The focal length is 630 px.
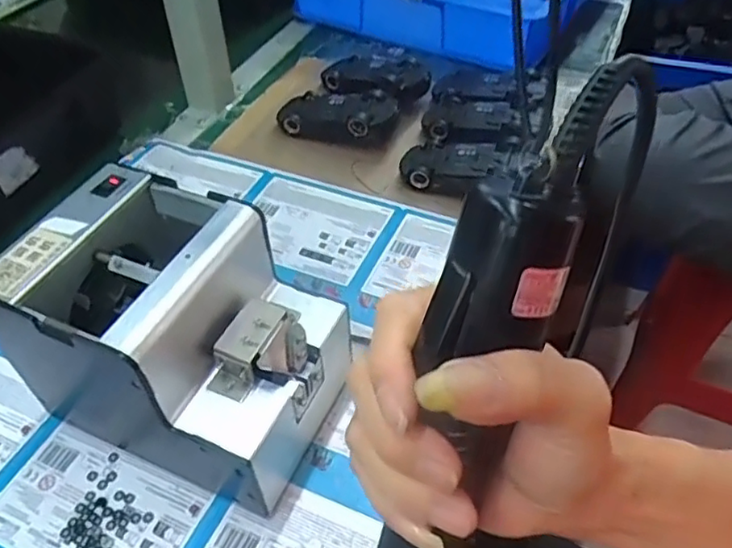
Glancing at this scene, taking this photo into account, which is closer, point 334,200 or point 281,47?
point 334,200

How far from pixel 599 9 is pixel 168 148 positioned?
0.724 meters

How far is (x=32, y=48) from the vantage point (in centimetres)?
71.3

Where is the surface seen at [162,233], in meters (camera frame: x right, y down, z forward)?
(-0.144, -0.029, 0.441)

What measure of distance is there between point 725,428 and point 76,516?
3.394 ft

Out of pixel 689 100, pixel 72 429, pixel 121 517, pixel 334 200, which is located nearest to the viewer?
pixel 121 517

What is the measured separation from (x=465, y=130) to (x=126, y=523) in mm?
481

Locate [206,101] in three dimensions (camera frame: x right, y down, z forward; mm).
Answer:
(-188, -204, 737)

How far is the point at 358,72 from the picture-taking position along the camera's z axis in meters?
0.750

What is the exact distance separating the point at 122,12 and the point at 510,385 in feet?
3.891

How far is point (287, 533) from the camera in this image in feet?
1.293

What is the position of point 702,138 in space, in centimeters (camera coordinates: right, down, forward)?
(37.2, -15.0, 69.0)

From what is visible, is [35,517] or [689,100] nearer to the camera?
[35,517]

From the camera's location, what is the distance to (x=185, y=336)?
1.229ft

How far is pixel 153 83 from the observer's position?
1.227m

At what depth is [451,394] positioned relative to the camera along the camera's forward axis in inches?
6.86

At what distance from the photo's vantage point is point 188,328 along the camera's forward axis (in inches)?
14.81

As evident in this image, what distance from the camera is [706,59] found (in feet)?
3.759

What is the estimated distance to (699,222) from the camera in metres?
0.685

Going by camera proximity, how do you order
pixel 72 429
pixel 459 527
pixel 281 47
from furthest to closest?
1. pixel 281 47
2. pixel 72 429
3. pixel 459 527

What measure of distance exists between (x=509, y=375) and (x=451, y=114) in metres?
0.539

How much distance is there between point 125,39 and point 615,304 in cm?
124.2

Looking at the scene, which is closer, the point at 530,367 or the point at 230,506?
the point at 530,367
